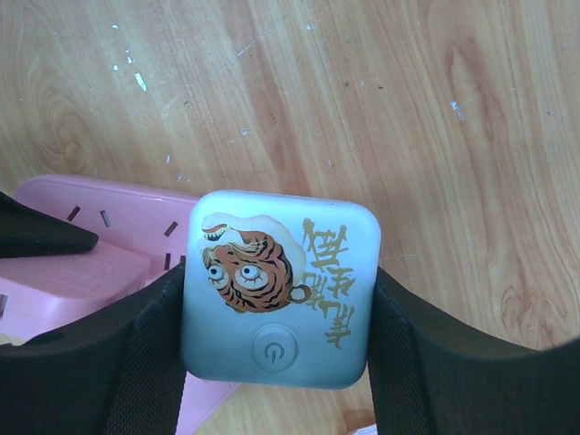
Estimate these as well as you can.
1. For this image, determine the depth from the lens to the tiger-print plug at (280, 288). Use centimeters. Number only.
11.0
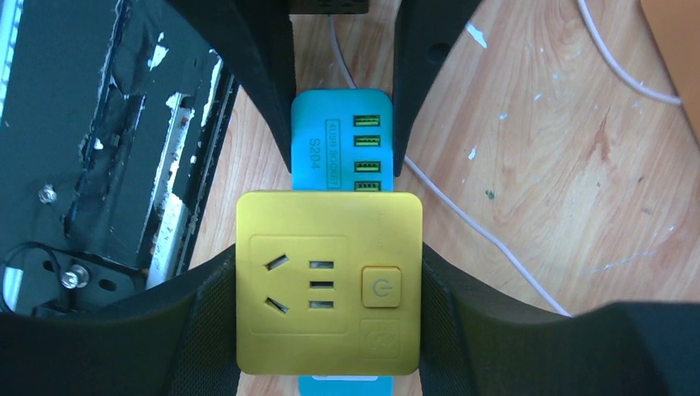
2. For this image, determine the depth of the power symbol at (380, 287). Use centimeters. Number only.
10.6
